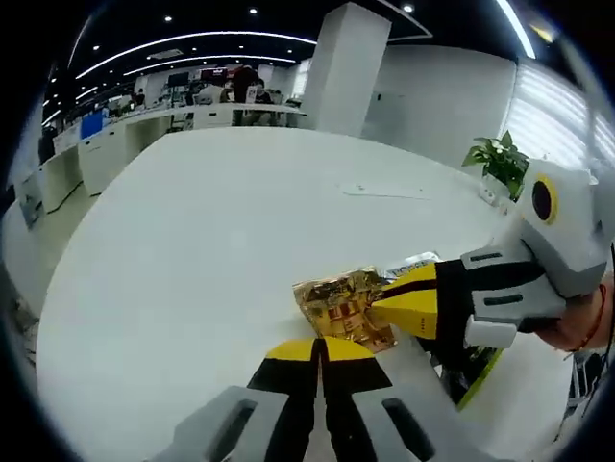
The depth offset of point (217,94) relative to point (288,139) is 1.579 m.
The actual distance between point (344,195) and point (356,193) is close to 0.029 m.
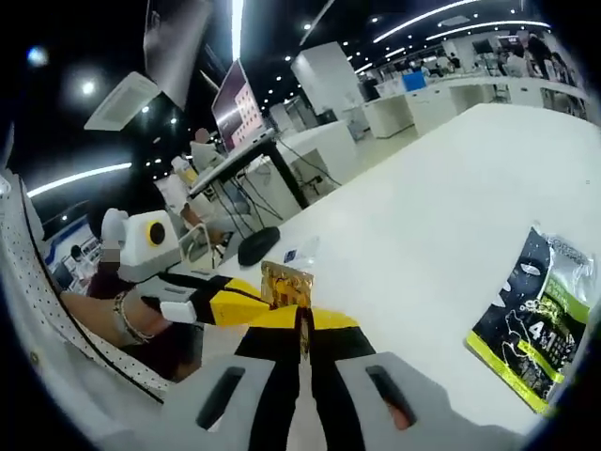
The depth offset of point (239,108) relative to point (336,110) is -3.598 m.
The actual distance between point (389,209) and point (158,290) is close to 0.320 m.
